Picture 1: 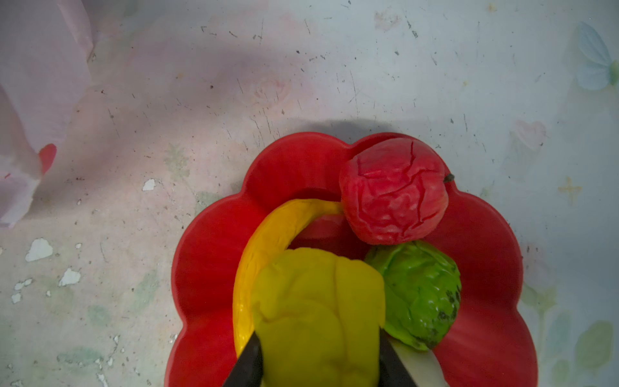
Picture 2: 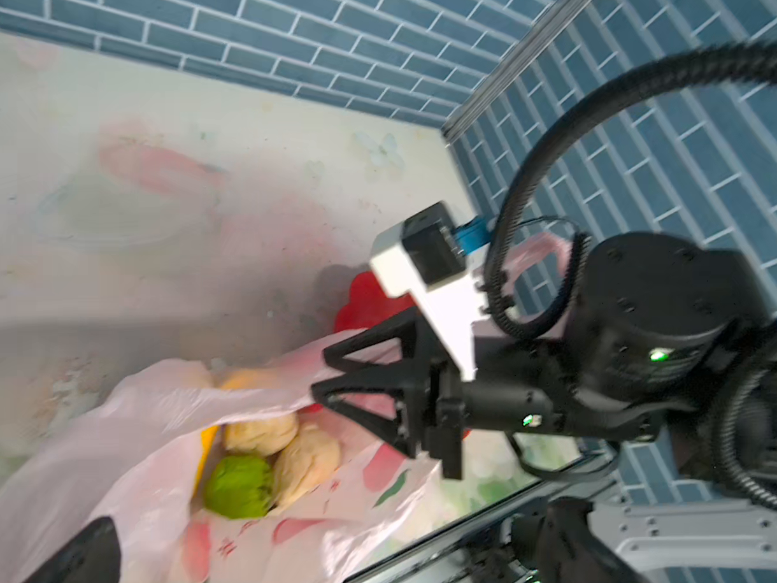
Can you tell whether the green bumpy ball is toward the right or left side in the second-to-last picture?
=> right
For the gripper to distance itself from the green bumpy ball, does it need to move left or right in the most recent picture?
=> right
